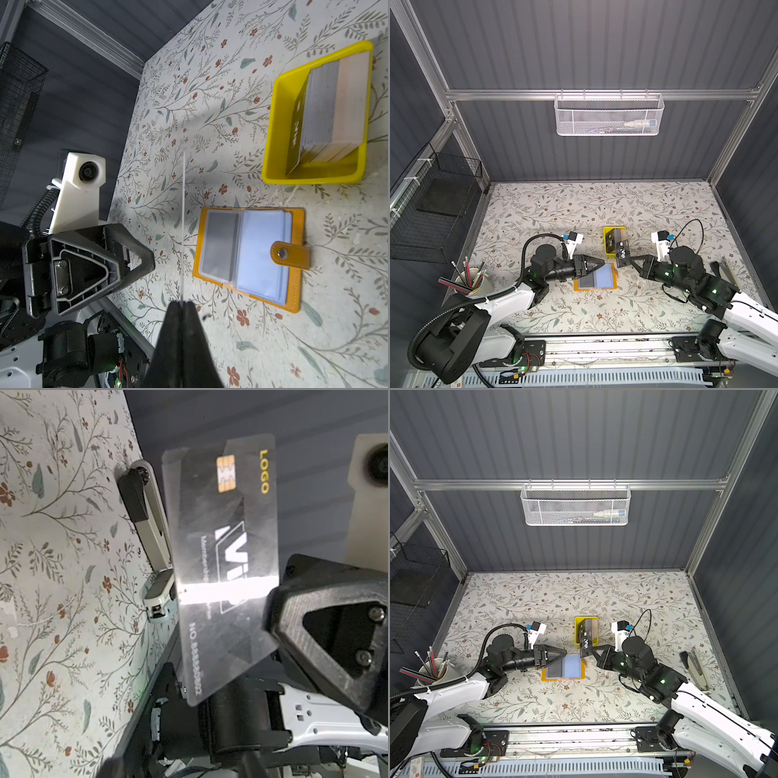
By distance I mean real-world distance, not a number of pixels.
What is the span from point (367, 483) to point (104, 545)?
0.31 metres

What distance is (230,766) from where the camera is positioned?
0.44 meters

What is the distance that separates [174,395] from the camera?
65.3 cm

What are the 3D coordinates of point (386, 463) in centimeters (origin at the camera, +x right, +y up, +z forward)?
(10.2, 6.1, 21.1)

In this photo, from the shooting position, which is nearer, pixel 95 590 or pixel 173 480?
pixel 173 480

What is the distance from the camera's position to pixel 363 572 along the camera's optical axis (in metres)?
0.21

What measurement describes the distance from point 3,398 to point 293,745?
1.384ft

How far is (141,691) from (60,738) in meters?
0.17

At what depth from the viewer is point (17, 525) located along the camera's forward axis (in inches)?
12.33

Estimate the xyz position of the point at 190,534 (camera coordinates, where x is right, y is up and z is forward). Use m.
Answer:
(-0.001, 0.015, 0.128)

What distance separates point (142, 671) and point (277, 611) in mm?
354

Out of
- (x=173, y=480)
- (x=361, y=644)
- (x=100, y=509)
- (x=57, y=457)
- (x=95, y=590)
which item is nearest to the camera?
(x=173, y=480)

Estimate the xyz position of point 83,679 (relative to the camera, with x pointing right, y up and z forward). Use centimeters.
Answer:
(-10.2, -8.1, 36.8)

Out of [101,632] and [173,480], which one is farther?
[101,632]

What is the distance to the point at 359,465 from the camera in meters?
0.22

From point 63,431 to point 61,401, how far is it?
1.39 inches

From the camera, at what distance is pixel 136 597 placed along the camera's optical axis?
20.55 inches

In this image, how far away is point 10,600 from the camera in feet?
0.96

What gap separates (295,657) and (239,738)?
0.27 metres

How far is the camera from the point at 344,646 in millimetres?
205

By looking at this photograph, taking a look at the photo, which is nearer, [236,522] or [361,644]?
[236,522]

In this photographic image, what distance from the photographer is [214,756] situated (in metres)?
0.44

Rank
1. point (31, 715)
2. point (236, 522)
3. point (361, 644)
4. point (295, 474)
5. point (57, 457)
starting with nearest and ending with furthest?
point (236, 522) → point (361, 644) → point (31, 715) → point (57, 457) → point (295, 474)
